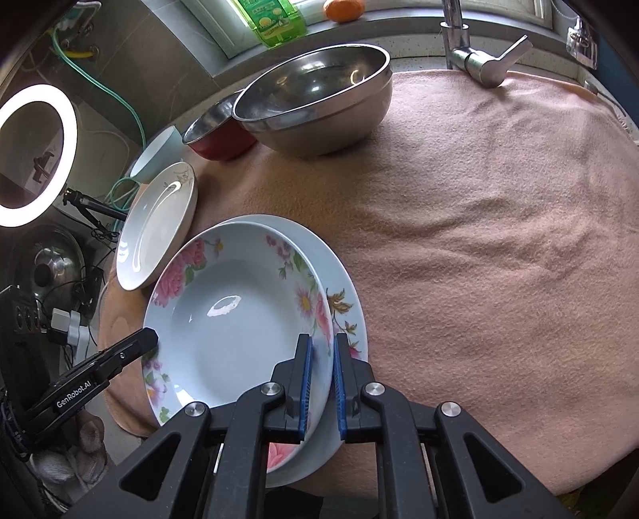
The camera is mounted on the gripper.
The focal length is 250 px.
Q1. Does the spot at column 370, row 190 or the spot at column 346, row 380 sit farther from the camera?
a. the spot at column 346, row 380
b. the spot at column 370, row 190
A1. b

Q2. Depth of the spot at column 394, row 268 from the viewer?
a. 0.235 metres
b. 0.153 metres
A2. b

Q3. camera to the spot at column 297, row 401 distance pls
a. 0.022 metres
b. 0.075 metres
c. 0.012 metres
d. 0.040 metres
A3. b

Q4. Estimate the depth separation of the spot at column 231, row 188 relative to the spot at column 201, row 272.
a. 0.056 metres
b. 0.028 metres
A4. a

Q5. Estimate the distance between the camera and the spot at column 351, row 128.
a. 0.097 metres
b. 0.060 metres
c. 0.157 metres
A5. c

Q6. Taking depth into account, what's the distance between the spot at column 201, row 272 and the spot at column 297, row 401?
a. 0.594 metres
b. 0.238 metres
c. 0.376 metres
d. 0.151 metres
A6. d

